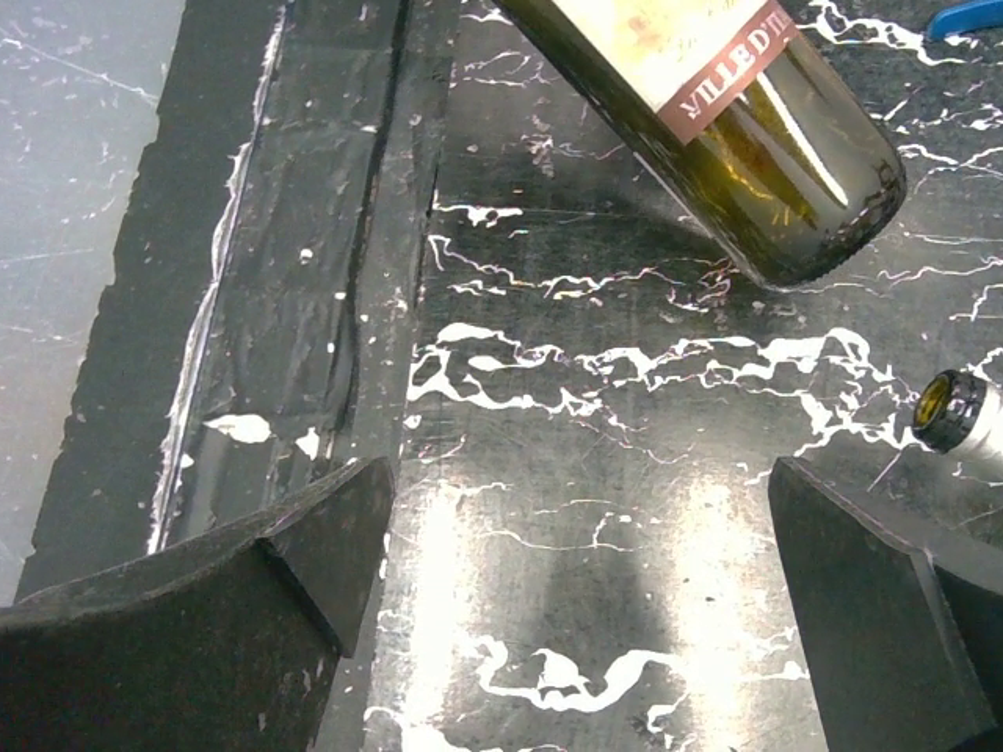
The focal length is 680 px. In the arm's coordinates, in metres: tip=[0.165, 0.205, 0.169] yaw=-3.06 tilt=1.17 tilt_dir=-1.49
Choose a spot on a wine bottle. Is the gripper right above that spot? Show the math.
Wine bottle: at (704, 77)
Where the gripper would land: (573, 532)
Gap right in the picture ≈ 0.044 m
Gap up in the picture ≈ 0.140 m
Picture right, in the arm's axes = (cos(yaw), sin(yaw)) = (cos(-3.06), sin(-3.06)) = (-0.997, -0.082)
Picture up, in the arm's axes = (-sin(yaw), cos(yaw)) = (0.082, -0.997)
Move = gap right × picture right + gap up × picture up = 0.044 × (-0.997, -0.082) + 0.140 × (0.082, -0.997) = (-0.032, -0.143) m
Goal = tip + move = (0.165, 0.205) + (-0.032, -0.143) = (0.133, 0.062) m
Length of the move = √((-0.032)² + (-0.143)²) = 0.147 m
Lined up (within 0.02 m)? 0.147 ≥ 0.02, so no
